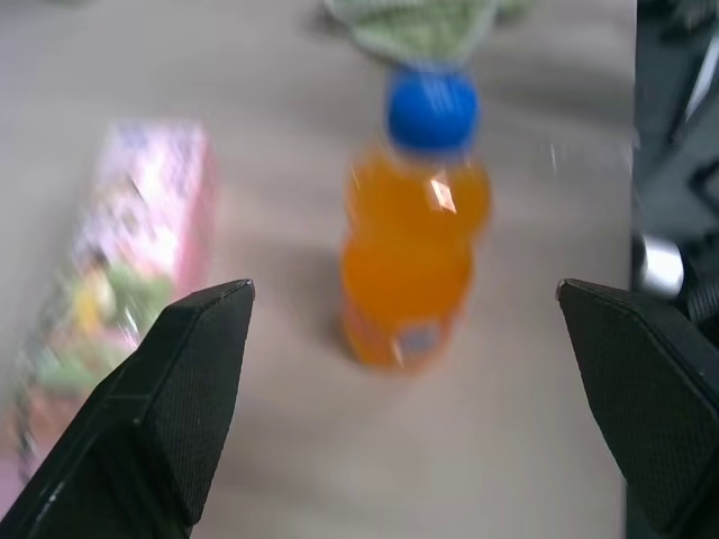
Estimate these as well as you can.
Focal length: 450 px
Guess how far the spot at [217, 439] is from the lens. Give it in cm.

Looks like 7.8 centimeters.

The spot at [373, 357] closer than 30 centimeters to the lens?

Yes

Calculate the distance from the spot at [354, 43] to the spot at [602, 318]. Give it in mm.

Somewhere around 408 millimeters.

